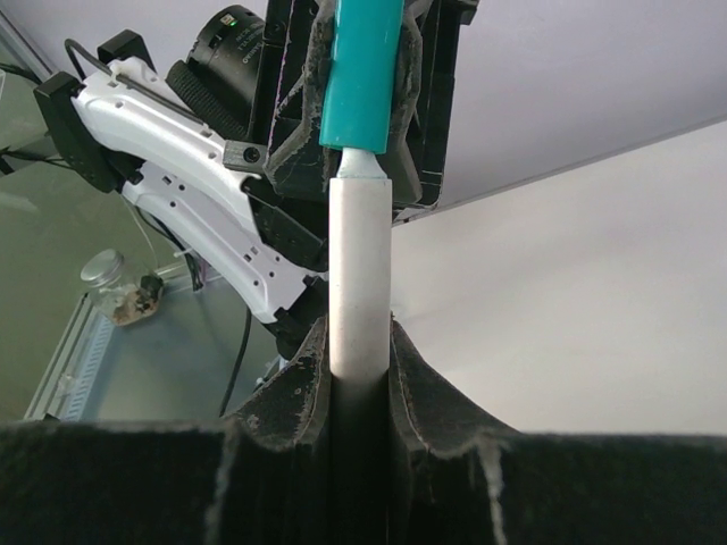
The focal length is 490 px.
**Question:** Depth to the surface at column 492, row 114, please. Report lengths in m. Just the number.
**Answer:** 0.727

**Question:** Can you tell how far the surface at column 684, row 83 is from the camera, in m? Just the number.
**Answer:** 0.706

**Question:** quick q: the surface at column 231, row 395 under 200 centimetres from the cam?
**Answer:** yes

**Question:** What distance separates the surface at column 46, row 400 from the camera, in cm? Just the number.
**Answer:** 77.9

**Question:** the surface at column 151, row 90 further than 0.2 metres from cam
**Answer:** yes

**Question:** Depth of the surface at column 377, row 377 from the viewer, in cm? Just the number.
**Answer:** 10.0

